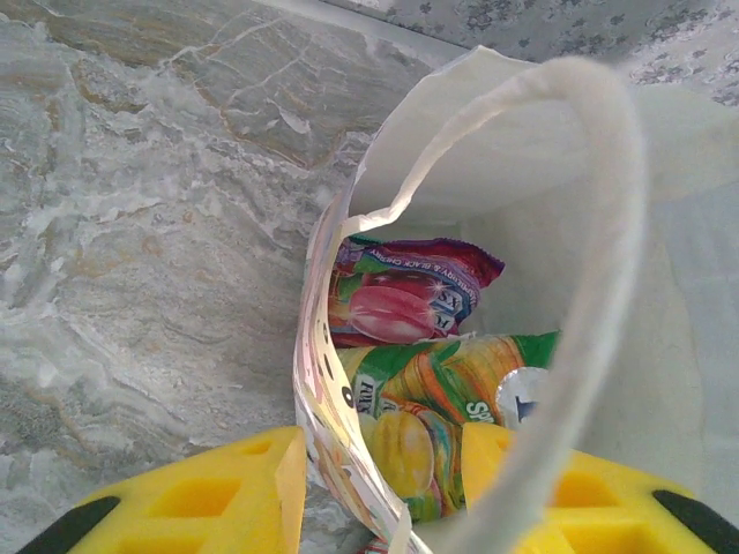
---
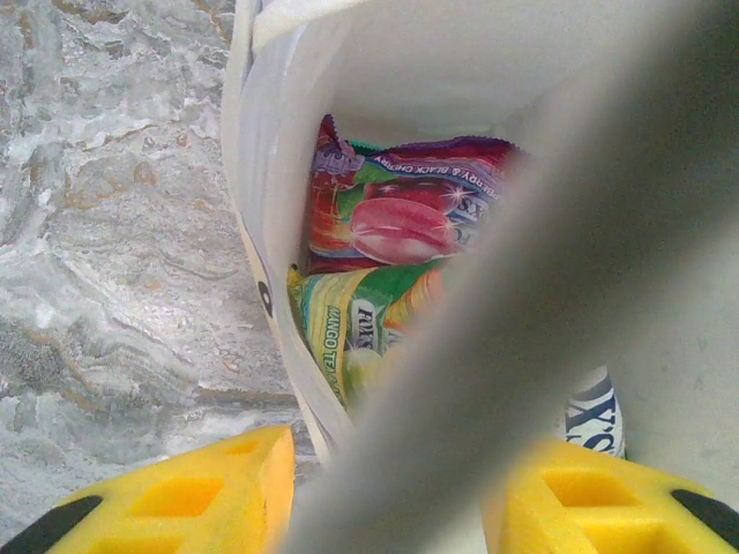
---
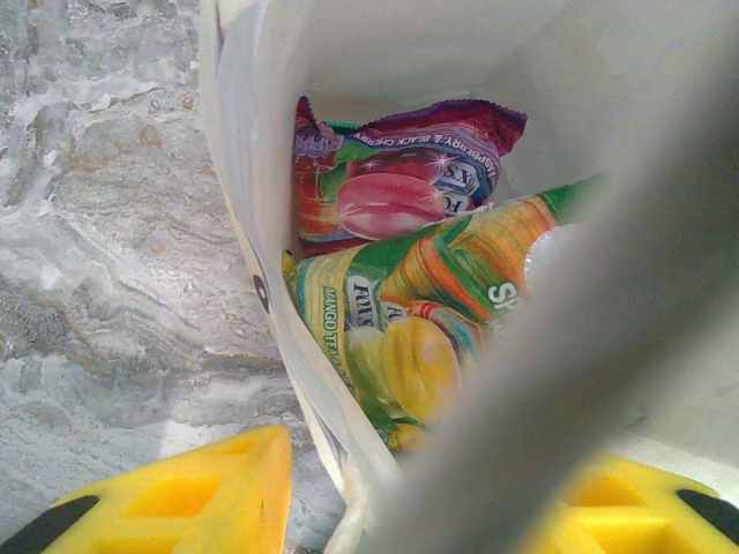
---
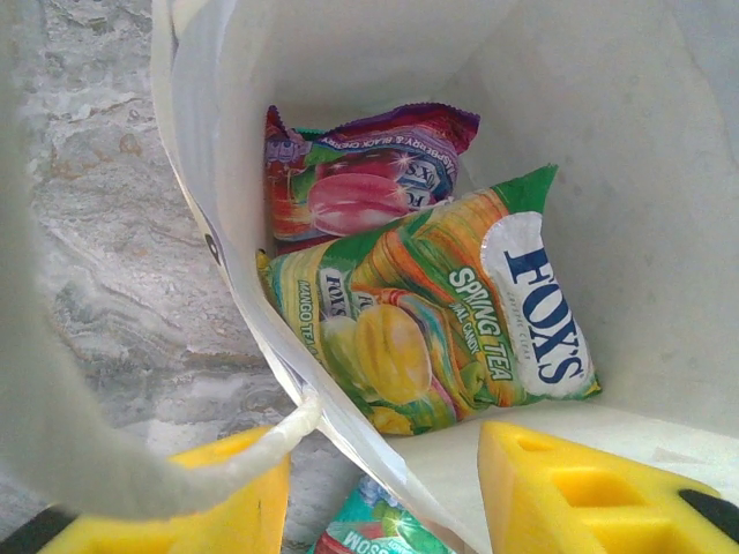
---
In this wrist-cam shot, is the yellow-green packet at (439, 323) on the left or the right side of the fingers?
For the yellow-green packet at (439, 323), it's right.
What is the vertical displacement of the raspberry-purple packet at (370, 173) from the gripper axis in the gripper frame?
Go 22 millimeters up.
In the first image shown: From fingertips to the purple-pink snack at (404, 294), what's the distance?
About 172 millimeters straight-line.
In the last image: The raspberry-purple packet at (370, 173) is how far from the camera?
Looks like 221 millimeters.
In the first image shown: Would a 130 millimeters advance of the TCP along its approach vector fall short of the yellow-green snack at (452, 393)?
no
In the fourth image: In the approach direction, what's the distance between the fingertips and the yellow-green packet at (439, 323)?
Roughly 104 millimeters ahead of the tips.
